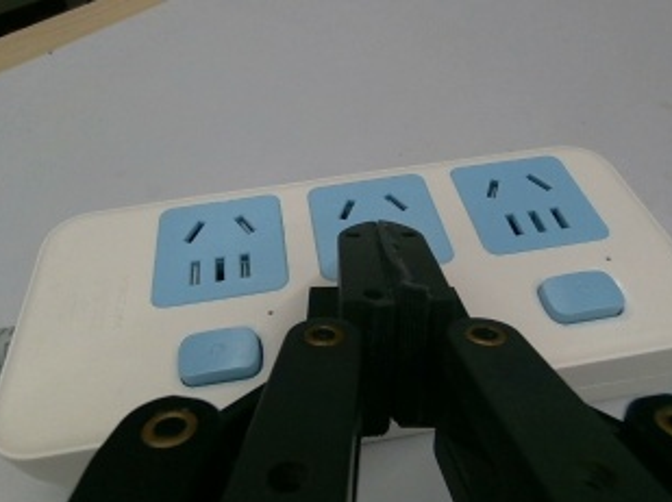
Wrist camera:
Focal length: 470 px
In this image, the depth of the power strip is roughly 11.6 centimeters.
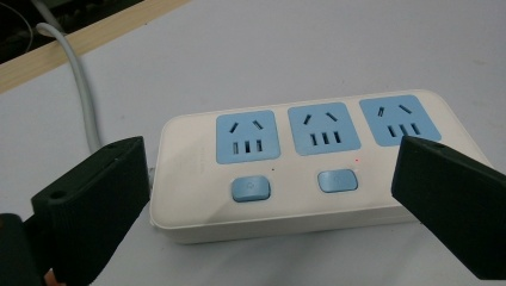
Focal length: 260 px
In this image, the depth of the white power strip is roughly 13.2 centimeters.
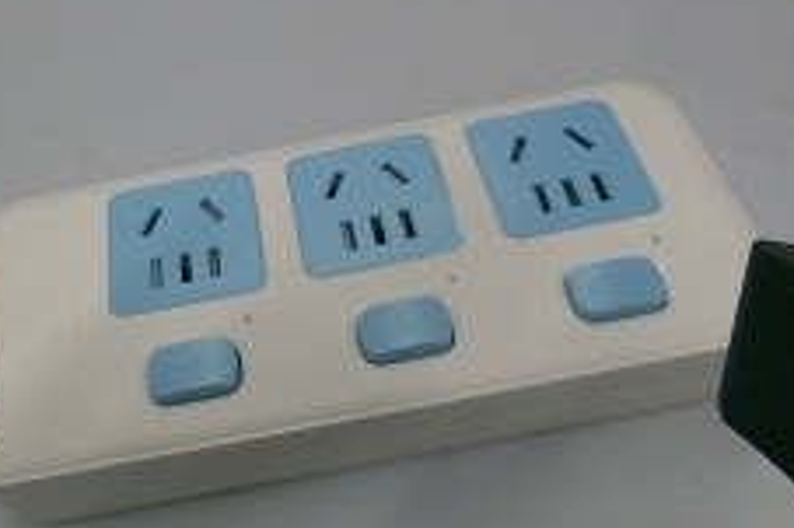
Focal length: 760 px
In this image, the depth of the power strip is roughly 15.5 centimeters.
